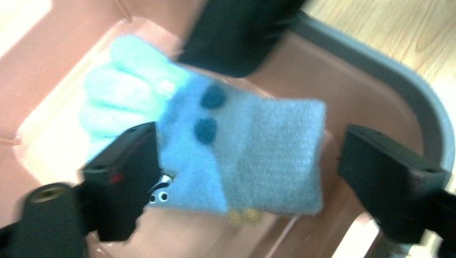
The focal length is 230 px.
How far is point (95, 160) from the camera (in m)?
0.068
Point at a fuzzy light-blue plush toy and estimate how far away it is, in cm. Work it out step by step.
Location: (240, 142)
Edge pixels: (86, 101), (319, 182)
Size in the image = √((319 − 86)² + (182 − 101)²) = 247 px
Physical size ≈ 12.7 cm
Depth = focal length × physical size ÷ size in the image = 230 × 12.7 ÷ 247 = 11.8 cm
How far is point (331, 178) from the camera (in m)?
0.172
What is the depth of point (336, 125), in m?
0.167
